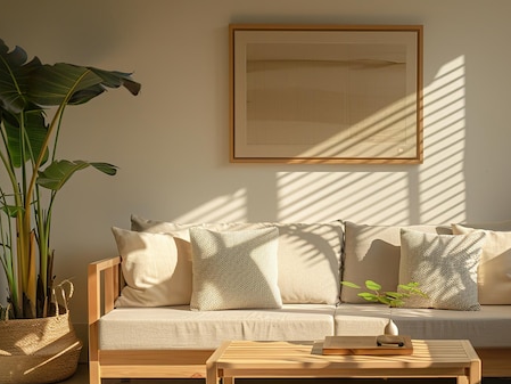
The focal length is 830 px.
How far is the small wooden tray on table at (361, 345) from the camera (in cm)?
332.1
